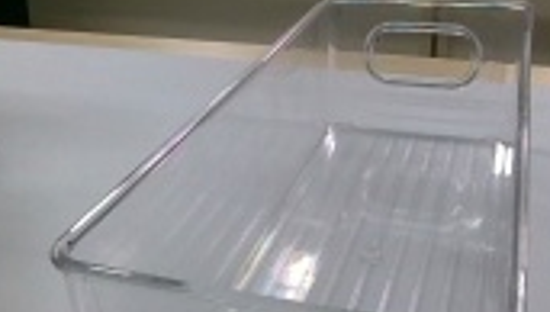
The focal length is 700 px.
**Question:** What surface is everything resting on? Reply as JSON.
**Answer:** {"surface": "flat pale grey tabletop"}

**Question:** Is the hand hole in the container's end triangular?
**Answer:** No, the hole is a rounded oblong.

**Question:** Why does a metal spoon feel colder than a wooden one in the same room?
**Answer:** Metal conducts heat away from your hand faster than wood does.

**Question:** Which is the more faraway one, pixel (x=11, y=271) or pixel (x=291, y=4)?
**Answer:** Pixel (x=291, y=4)

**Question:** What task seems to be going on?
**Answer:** Unclear; perhaps approaching an empty container

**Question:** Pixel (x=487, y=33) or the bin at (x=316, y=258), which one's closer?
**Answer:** The bin at (x=316, y=258)

